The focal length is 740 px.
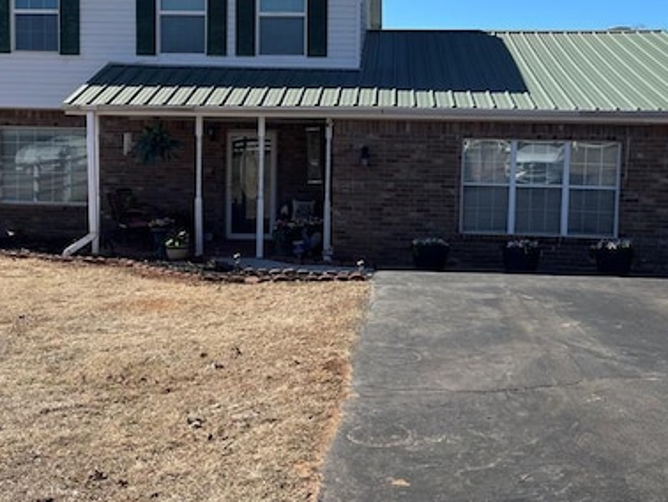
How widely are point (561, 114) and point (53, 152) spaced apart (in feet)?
30.3

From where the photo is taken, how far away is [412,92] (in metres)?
12.3

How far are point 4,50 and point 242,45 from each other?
176 inches

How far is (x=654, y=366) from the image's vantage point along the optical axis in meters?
6.41

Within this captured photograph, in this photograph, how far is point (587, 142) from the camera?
39.4 ft

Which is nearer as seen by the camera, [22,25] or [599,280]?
[599,280]

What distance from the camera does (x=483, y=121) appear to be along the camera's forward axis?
11.9 m

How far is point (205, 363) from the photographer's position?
6365 millimetres

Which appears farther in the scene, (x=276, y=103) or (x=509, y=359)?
(x=276, y=103)

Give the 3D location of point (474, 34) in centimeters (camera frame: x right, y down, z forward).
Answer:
(307, -473, 1595)

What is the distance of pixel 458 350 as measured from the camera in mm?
6825

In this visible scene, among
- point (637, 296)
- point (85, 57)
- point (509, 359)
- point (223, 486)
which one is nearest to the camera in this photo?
point (223, 486)

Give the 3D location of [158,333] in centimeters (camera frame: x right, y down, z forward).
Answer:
(-175, 81, 747)

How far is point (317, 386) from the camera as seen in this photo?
5.68m

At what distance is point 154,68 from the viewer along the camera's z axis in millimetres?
13396

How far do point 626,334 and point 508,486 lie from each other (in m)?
4.04

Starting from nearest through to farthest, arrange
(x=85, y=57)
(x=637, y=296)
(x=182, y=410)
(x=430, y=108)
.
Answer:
(x=182, y=410), (x=637, y=296), (x=430, y=108), (x=85, y=57)

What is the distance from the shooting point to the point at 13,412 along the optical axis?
203 inches

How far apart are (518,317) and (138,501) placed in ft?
17.5

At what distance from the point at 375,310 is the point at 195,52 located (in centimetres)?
733

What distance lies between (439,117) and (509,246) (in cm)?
231

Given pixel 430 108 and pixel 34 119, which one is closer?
pixel 430 108

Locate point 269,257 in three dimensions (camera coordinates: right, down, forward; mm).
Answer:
(-1073, 90, 12414)
